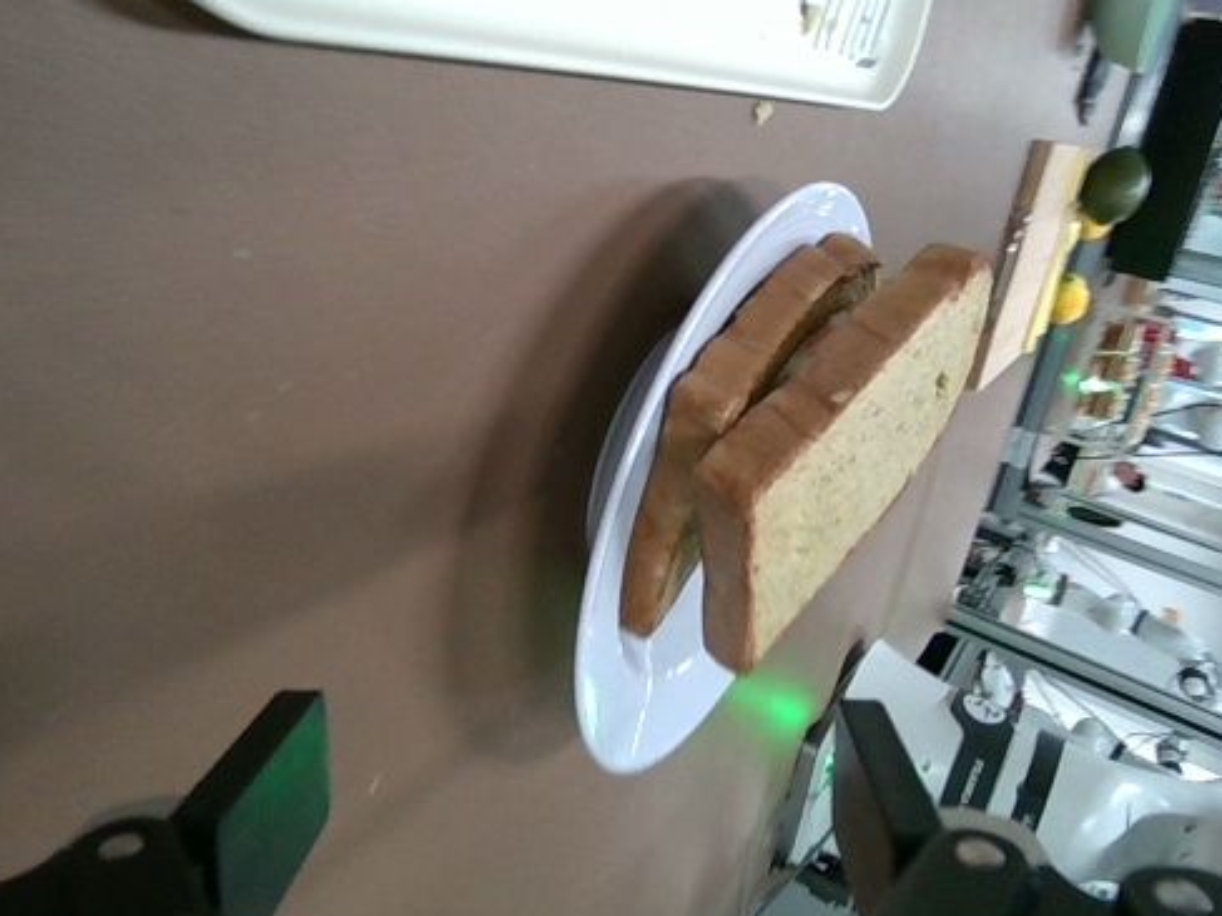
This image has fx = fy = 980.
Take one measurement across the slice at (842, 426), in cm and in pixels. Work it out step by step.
True span ≈ 13.9 cm
Endpoints: (706, 588), (982, 262)
Apparent span = √((982 − 706)² + (588 − 262)²) = 427 px
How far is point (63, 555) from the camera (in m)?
0.163
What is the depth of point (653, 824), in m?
0.503
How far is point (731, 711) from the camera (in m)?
0.569
